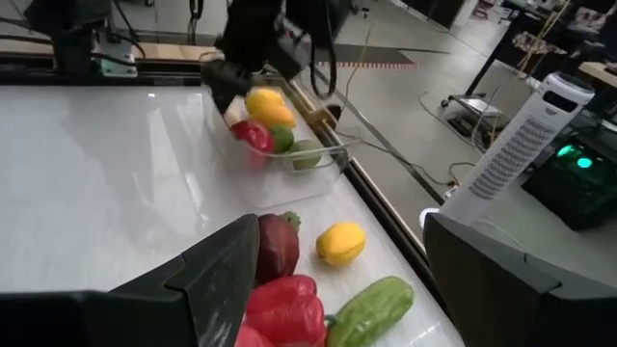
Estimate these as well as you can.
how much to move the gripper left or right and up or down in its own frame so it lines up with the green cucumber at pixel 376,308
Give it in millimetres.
55 mm right / 189 mm down.
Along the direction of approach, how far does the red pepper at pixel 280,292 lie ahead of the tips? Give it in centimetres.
About 14.5 cm.
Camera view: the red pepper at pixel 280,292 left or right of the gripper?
Left.
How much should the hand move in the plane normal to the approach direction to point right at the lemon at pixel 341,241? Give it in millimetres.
24 mm right / 154 mm down.
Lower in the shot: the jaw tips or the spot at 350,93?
The jaw tips.
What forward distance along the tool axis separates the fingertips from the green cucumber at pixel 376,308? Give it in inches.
About 6.3 in.
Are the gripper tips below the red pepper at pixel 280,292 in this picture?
No.
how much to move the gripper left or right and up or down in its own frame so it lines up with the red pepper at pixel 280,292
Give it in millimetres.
43 mm left / 155 mm down.
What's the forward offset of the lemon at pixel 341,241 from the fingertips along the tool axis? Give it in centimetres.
About 23.3 cm.
